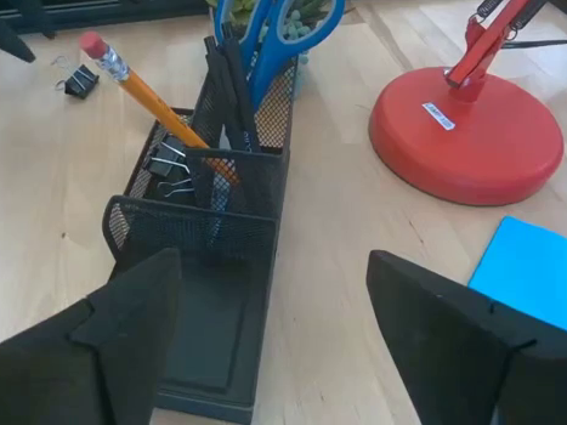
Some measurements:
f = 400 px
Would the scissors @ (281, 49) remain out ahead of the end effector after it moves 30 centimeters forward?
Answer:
No
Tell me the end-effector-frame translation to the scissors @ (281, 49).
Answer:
Right: 1.3 centimeters, then up: 6.1 centimeters, then forward: 16.4 centimeters
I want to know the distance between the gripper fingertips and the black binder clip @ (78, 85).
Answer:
34.9 centimeters
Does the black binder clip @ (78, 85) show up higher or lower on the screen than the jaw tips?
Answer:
Higher
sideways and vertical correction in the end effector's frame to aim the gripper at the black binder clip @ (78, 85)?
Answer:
Left: 17.1 centimeters, then up: 3.1 centimeters
